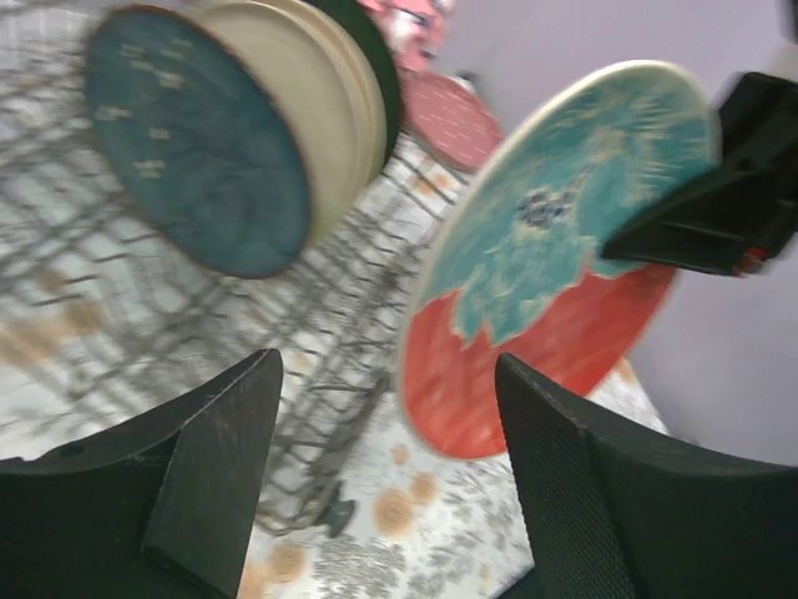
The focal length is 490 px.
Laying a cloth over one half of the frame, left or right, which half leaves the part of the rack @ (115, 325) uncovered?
Right.
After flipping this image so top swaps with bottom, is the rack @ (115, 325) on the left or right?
Left.
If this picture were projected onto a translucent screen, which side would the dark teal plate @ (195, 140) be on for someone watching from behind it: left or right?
Right.
